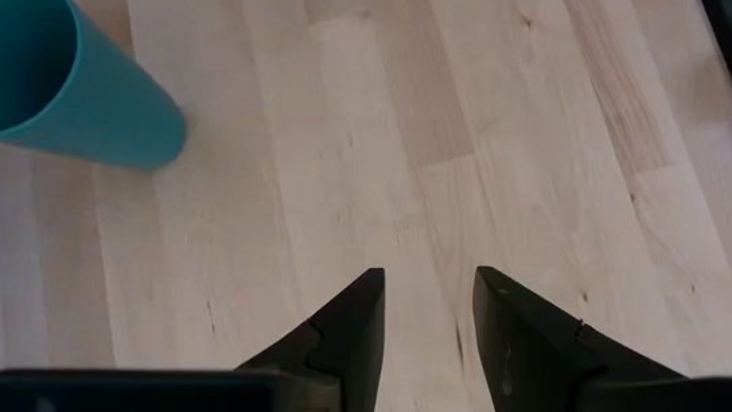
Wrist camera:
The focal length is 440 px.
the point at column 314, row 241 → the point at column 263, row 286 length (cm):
4.7
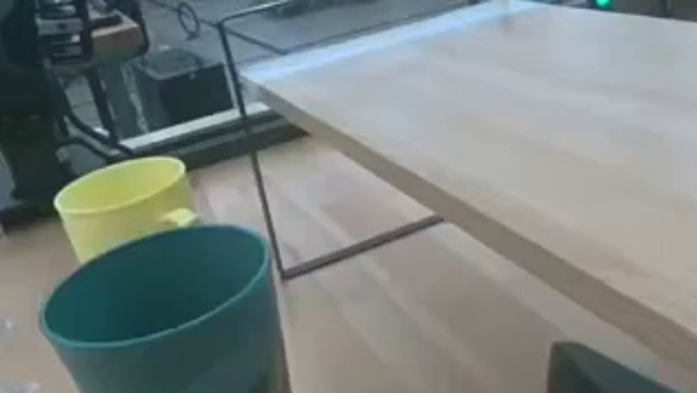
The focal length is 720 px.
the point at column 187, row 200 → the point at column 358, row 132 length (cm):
21.0
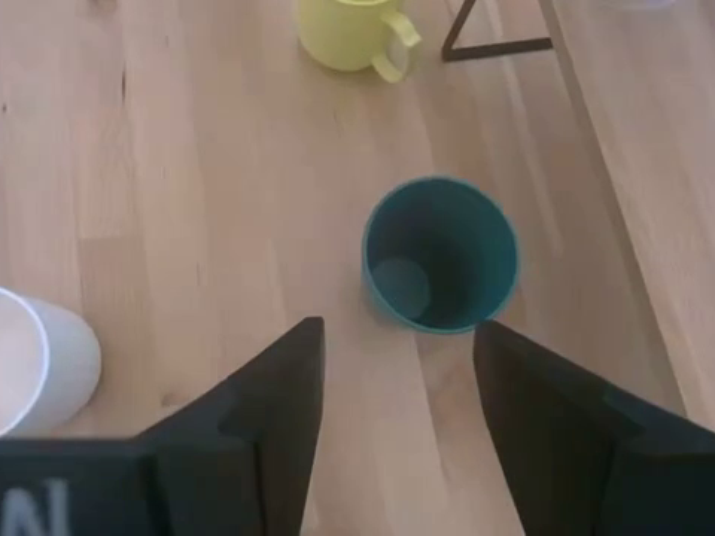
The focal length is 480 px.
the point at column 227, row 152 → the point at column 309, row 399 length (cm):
33.4
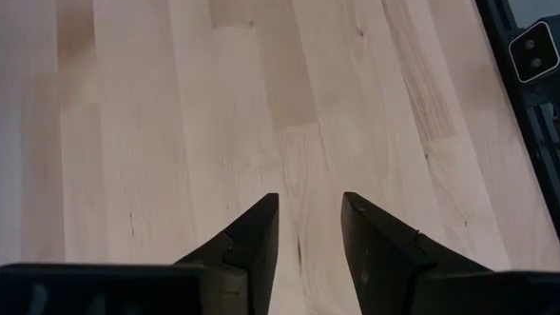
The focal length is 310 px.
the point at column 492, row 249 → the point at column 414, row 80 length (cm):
17.5
